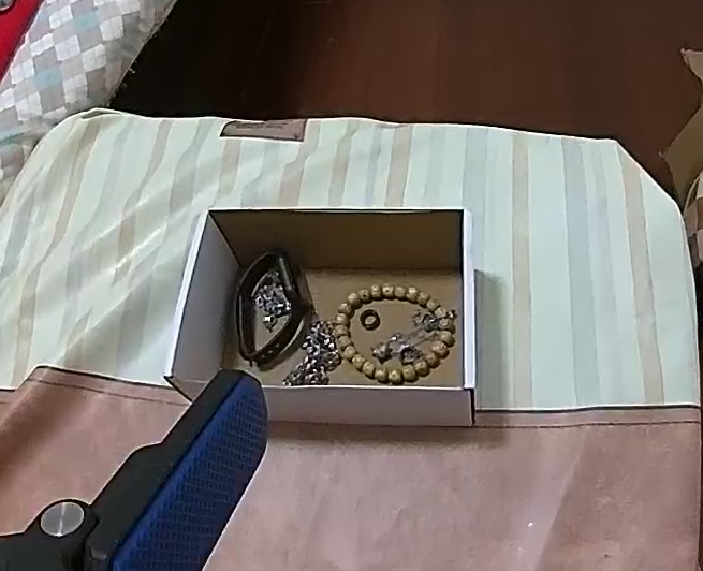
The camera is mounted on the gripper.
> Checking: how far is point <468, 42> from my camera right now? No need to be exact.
From where the picture was taken, point <468, 42> is about 123 cm away.
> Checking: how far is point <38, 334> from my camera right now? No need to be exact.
From where the picture was taken, point <38, 334> is about 49 cm away.
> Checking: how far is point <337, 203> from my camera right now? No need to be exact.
From where the picture was taken, point <337, 203> is about 51 cm away.
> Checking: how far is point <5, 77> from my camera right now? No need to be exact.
From where the picture was taken, point <5, 77> is about 63 cm away.
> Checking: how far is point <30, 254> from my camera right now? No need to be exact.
From where the picture was taken, point <30, 254> is about 53 cm away.
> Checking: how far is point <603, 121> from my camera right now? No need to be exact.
From where the picture was taken, point <603, 121> is about 109 cm away.
